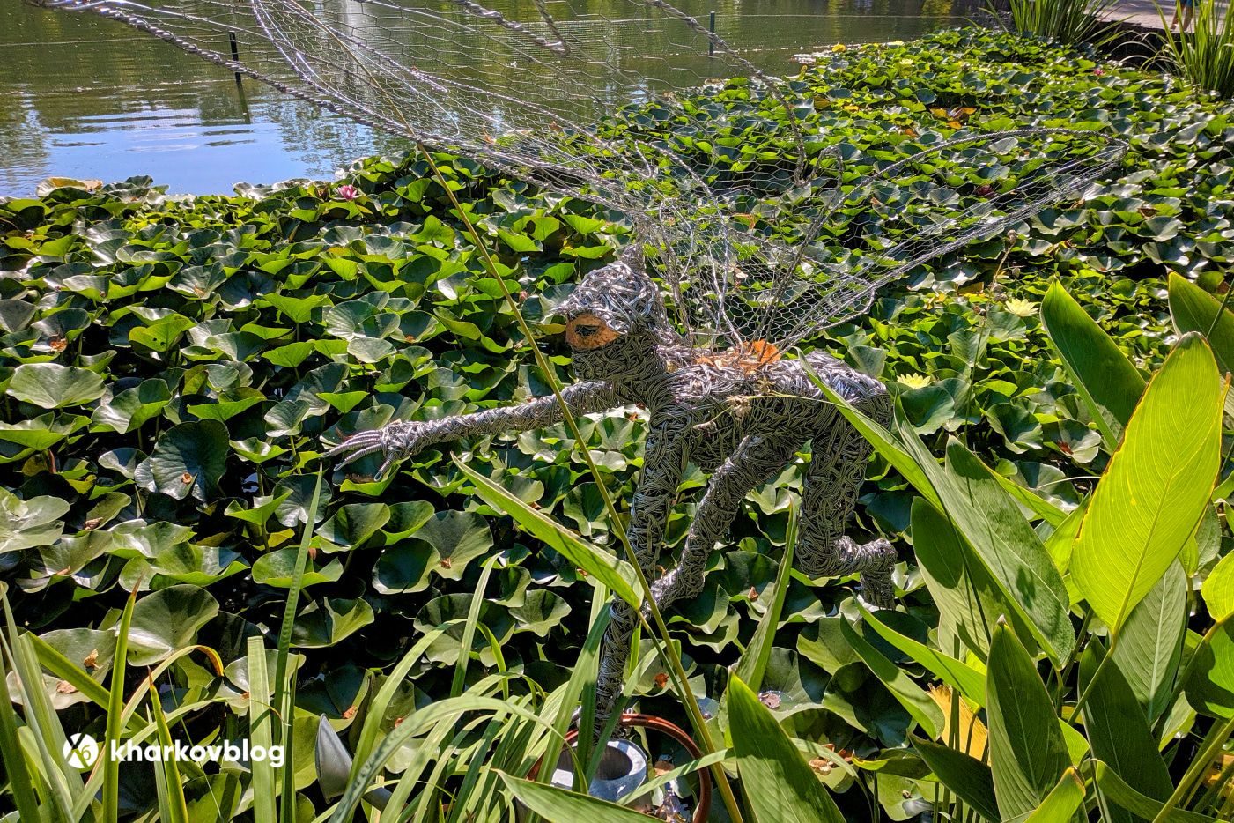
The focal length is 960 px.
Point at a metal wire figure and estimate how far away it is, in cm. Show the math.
Position in the image: (682, 432)
Edge pixels: (350, 437), (894, 551)
Apparent span = √((894 − 350)² + (551 − 437)²) = 556 px
True span ≈ 87.3 cm
Depth = focal length × true span ÷ apparent span = 960 × 87.3 ÷ 556 = 150.7 cm
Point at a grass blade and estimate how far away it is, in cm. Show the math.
Position in the image: (769, 617)
Edge pixels: (750, 686), (796, 508)
Apparent span = √((796 − 750)² + (686 − 508)²) = 184 px
True span ≈ 22.7 cm
Depth = focal length × true span ÷ apparent span = 960 × 22.7 ÷ 184 = 118.4 cm
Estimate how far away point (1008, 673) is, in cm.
92.4
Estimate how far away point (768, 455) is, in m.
1.541
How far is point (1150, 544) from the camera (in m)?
0.879
